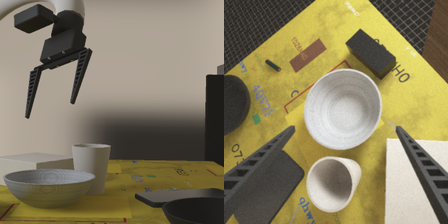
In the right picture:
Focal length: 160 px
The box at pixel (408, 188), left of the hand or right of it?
right
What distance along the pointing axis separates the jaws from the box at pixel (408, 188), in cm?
2.3
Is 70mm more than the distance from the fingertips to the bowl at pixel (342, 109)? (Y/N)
N.
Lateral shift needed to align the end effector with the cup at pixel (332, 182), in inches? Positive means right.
-1.2
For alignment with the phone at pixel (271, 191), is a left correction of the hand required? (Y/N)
Y.
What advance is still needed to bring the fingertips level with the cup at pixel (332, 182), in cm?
6.8
